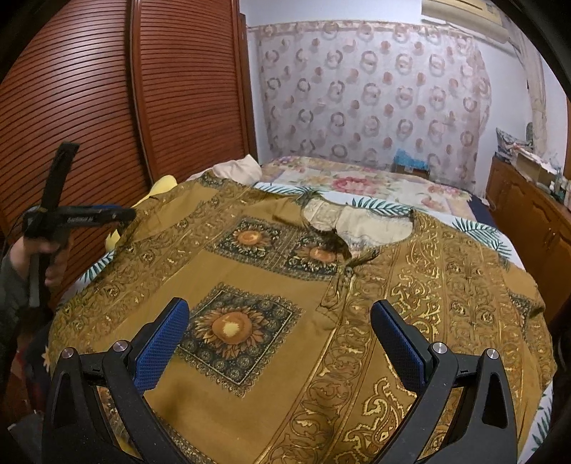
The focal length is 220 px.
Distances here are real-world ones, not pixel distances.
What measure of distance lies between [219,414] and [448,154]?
7.454 feet

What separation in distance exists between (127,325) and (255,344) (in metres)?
0.148

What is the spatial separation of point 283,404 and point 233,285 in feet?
0.451

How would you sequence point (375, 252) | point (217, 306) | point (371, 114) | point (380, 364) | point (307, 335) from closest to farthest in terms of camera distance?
point (380, 364) < point (307, 335) < point (217, 306) < point (375, 252) < point (371, 114)

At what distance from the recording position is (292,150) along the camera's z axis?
221.3 centimetres

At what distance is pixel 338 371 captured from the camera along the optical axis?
148mm

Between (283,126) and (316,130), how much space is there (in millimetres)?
358

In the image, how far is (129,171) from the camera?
716 mm

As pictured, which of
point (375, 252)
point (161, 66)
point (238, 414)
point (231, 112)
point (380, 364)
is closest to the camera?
point (238, 414)

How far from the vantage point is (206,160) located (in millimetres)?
1063

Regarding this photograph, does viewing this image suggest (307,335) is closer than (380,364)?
No

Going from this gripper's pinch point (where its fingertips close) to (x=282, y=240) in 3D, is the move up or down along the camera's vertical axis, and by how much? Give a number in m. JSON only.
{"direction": "up", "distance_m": 0.032}

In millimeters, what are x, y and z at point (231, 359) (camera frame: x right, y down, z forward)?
(-41, 103, 162)

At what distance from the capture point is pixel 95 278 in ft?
0.784

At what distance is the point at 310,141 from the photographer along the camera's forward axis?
6.795ft

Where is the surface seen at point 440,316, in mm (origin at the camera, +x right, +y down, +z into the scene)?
(158, 78, 162)

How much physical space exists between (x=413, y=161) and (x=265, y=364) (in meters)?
2.058

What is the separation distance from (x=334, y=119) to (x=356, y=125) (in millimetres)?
217

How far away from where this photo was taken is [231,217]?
349 mm

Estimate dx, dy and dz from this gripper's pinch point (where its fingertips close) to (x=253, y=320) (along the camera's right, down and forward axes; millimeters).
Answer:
(-25, 39, 60)

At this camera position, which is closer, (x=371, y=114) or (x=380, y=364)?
(x=380, y=364)

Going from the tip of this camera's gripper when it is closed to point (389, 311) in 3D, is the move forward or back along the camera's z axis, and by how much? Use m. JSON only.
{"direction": "back", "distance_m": 0.040}

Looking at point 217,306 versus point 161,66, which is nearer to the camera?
point 217,306

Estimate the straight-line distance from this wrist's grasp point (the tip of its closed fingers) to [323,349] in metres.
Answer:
0.077

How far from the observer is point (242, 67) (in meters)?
1.052

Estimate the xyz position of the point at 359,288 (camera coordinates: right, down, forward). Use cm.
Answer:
(8.0, 5.1, 20.7)

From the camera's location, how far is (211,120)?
101.4 centimetres
